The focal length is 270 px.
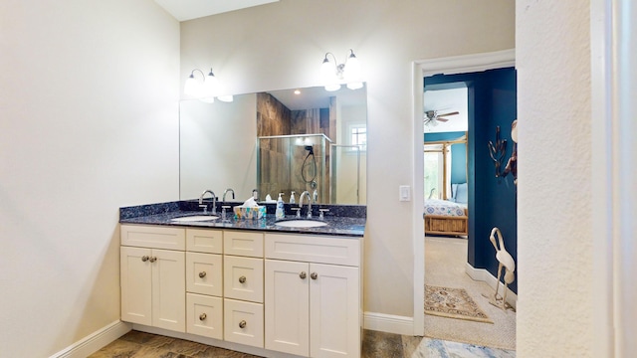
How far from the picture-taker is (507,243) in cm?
253

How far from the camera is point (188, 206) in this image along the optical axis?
8.46ft

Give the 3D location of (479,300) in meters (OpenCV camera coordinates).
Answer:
(1.52, 1.15, 2.53)

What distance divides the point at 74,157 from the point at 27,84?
17.9 inches

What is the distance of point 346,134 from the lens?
2.19 meters

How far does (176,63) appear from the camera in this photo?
2.55 m

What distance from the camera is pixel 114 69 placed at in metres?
1.97

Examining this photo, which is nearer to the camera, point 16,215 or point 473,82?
point 16,215

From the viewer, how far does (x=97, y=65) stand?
6.06 feet

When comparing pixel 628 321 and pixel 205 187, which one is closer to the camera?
pixel 628 321

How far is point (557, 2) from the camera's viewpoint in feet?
1.12

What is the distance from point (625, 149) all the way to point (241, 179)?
2.45m

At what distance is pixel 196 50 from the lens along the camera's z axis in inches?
101

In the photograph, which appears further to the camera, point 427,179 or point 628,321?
point 427,179

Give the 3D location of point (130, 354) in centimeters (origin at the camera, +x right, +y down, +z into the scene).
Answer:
(-126, 118, 180)

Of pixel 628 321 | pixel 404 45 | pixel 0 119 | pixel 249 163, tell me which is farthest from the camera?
pixel 249 163

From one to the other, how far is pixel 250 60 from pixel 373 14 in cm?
112

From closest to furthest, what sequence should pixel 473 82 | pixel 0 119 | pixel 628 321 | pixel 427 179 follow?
pixel 628 321, pixel 0 119, pixel 473 82, pixel 427 179

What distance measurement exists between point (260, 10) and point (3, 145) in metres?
1.99

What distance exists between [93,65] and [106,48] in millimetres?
177

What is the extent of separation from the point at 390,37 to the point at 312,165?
119cm

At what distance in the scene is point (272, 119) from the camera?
2.39 metres

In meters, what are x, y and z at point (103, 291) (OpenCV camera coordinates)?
(-1.53, 0.80, 1.90)
